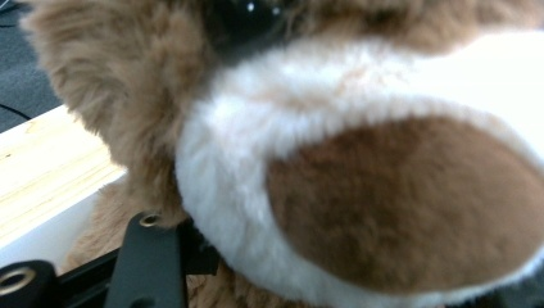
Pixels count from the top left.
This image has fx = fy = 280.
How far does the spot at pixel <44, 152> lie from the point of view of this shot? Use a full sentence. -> The distance between the lens and the spot at pixel <44, 152> is 27.9 cm.
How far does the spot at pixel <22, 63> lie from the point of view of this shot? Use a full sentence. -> The distance between the lens and the spot at pixel <22, 63> is 116.4 cm.
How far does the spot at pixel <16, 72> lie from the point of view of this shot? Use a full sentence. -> The distance between the lens and the spot at pixel <16, 72> is 113.7 cm.
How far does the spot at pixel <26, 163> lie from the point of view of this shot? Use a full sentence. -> The distance between the lens and the spot at pixel <26, 163> is 27.1 cm.
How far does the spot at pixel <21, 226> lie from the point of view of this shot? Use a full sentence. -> The distance between the lens and the spot at pixel <21, 226> is 24.1 cm.
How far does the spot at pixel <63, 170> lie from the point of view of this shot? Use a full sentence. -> The distance between the lens and the spot at pixel <63, 170> is 27.0 cm.
